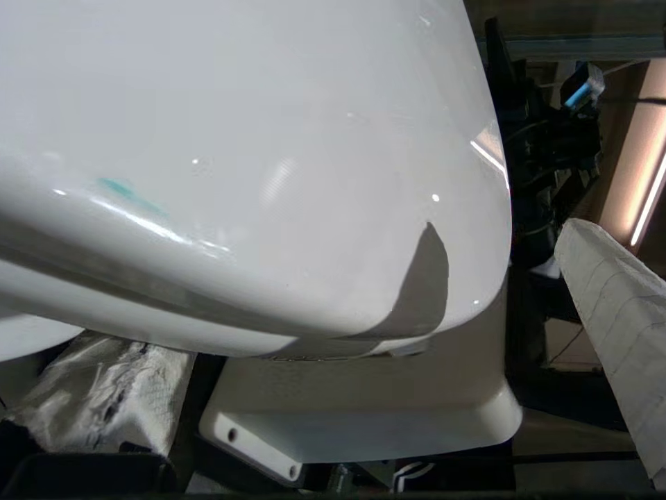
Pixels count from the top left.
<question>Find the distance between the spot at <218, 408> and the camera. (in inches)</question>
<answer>15 in</answer>
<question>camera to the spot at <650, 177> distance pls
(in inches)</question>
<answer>65 in</answer>
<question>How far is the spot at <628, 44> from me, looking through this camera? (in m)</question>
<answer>0.99 m</answer>
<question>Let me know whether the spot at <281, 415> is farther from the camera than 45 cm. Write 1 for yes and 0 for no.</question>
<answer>0</answer>
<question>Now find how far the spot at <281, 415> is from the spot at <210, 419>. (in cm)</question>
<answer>6 cm</answer>
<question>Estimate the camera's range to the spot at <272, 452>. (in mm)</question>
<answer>418 mm</answer>
